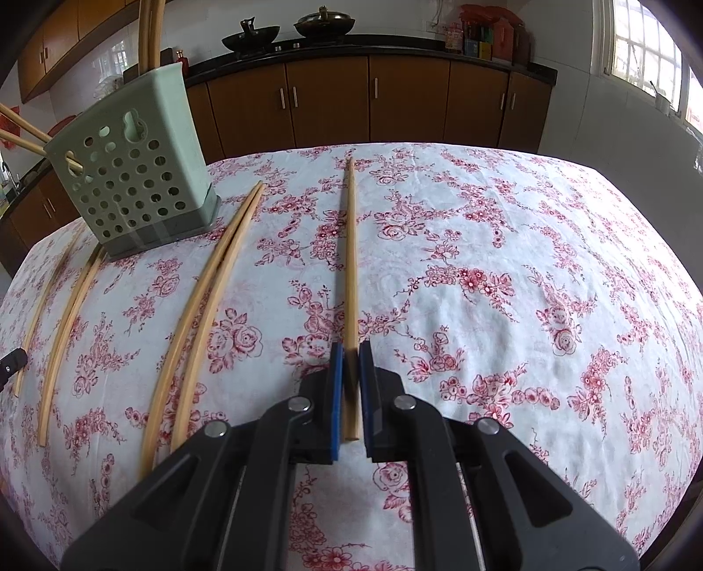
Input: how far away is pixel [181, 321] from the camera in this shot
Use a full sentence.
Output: The estimated depth of pixel [181, 321] from the camera is 13.9 centimetres.
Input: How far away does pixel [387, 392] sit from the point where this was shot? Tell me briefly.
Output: Pixel [387, 392] lies at roughly 8.1 centimetres from the camera.
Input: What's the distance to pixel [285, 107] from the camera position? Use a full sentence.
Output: From the look of it, pixel [285, 107] is 103.1 centimetres from the camera.
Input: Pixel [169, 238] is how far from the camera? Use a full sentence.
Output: Seen from the camera, pixel [169, 238] lies at a depth of 19.4 centimetres.
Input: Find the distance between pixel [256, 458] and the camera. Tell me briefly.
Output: Measured from the camera, pixel [256, 458] is 5.0 centimetres away.
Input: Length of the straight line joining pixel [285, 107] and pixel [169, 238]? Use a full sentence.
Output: Measured in 3D, the distance from pixel [285, 107] to pixel [169, 238] is 116.1 centimetres.
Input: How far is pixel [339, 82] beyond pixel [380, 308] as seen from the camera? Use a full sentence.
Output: The camera's distance to pixel [339, 82] is greater than its distance to pixel [380, 308] by 82.7 centimetres.
